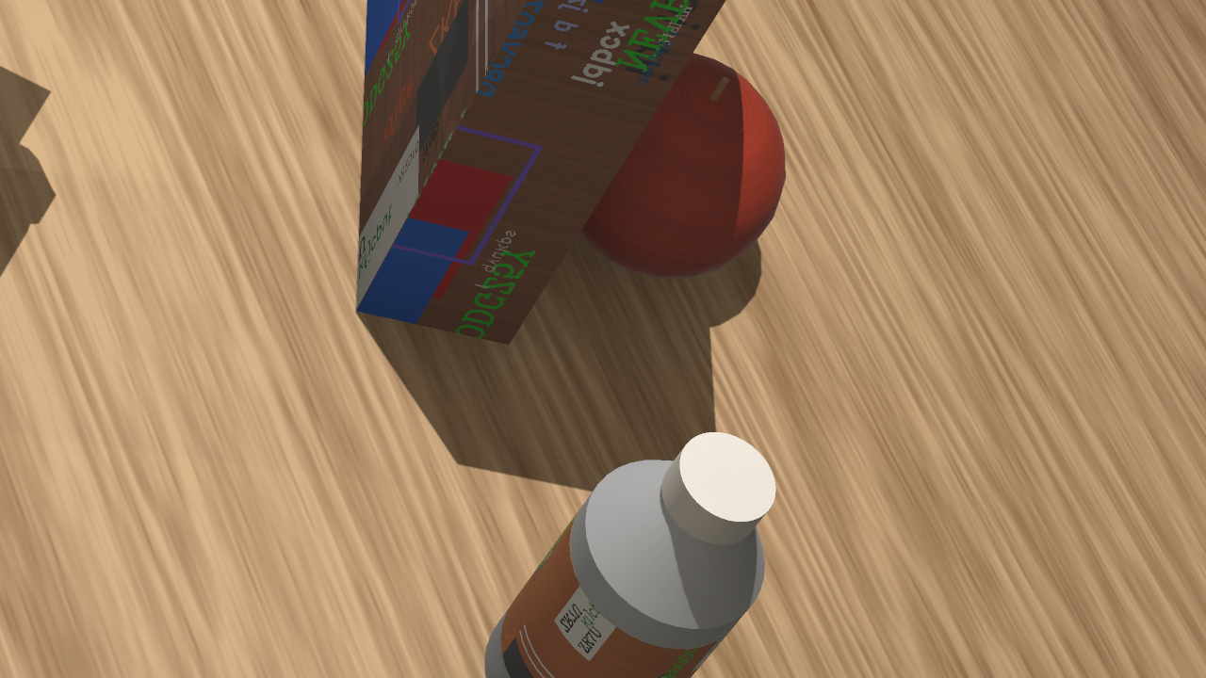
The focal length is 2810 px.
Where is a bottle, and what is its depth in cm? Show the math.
Position in the image: (644, 571)
Edges: (568, 525), (724, 637)
Apparent size = √((724 − 568)² + (637 − 525)²) = 192 px
Actual size ≈ 5.6 cm
Depth = focal length × actual size / apparent size = 2810 × 5.6 / 192 = 82.0 cm
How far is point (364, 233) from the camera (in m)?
0.95
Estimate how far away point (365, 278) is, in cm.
93.8
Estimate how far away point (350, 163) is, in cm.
97.8
